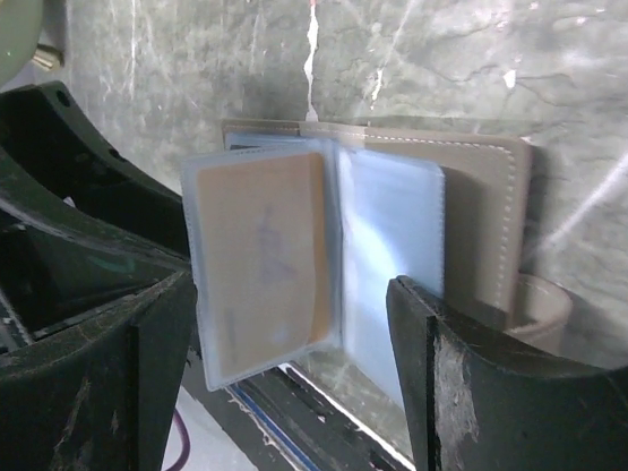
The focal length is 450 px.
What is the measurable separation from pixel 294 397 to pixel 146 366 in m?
0.17

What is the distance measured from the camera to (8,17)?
1.187 ft

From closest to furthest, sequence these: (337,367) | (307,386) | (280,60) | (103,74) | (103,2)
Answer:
(280,60)
(337,367)
(307,386)
(103,2)
(103,74)

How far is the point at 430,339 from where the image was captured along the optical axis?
9.7 cm

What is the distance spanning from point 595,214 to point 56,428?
13.0 cm

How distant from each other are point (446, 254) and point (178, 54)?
20.4 centimetres

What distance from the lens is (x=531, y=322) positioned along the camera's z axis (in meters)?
0.14

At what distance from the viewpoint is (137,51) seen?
0.30 meters

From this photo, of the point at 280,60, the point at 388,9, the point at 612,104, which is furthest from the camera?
the point at 280,60

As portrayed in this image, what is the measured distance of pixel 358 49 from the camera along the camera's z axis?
16.1 centimetres

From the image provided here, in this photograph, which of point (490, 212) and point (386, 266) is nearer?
point (490, 212)

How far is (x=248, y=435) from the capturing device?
1.032 feet

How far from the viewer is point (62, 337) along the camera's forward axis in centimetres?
9.6

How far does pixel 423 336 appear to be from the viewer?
4.01 inches

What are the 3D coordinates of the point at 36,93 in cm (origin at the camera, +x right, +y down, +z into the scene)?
(-11.2, -5.7, 17.6)

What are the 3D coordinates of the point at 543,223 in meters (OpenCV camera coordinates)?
(0.066, -0.003, 0.129)

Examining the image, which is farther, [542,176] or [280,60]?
[280,60]

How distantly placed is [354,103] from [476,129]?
51 mm

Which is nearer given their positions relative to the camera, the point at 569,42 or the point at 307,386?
the point at 569,42

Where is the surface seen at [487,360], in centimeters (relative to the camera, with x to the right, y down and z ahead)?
(2.8, 2.0, 7.3)

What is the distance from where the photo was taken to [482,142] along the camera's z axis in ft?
0.41

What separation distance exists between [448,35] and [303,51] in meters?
0.07

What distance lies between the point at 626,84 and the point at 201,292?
0.454 feet
